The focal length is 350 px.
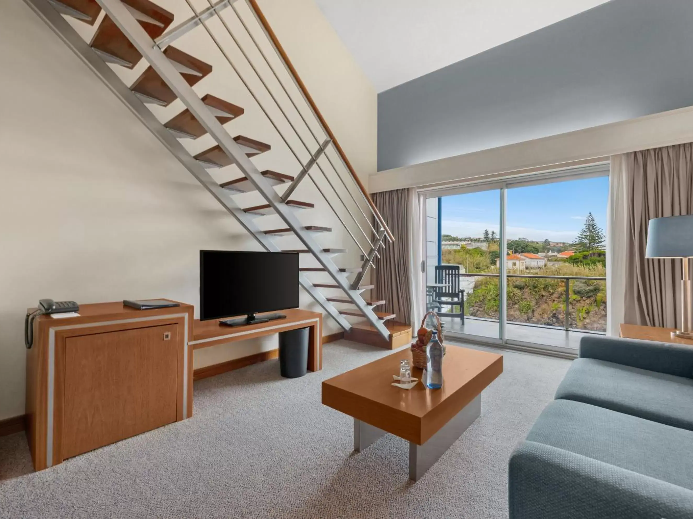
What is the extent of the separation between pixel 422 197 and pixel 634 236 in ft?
7.70

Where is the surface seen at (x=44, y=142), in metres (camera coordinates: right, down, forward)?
(-1.99, -0.77, 2.30)

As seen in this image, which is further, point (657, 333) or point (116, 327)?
point (657, 333)

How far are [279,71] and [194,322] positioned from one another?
2.80 metres

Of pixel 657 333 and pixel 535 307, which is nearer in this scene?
pixel 657 333

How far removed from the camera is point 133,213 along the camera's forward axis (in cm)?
272

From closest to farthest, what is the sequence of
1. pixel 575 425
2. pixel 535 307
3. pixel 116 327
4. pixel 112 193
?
pixel 575 425
pixel 116 327
pixel 112 193
pixel 535 307

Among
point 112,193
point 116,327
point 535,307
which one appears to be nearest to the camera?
point 116,327

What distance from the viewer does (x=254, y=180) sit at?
8.60 feet

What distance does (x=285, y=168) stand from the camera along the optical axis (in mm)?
3845

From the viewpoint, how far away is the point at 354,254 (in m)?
4.86

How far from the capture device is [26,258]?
2229 millimetres

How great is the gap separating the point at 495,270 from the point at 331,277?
2.06 metres

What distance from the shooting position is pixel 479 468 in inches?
70.6

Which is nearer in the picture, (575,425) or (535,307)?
(575,425)

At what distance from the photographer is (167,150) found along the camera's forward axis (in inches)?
114

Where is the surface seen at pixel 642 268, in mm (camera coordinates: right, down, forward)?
(2674, 86, 3115)

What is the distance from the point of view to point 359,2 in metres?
4.03

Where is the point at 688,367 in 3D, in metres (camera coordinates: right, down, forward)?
(1.91, 0.60, 1.92)

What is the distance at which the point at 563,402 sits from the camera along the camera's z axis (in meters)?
1.61

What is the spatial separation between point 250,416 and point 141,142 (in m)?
2.25

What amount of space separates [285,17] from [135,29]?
7.92 ft

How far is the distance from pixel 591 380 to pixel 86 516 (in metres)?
2.47
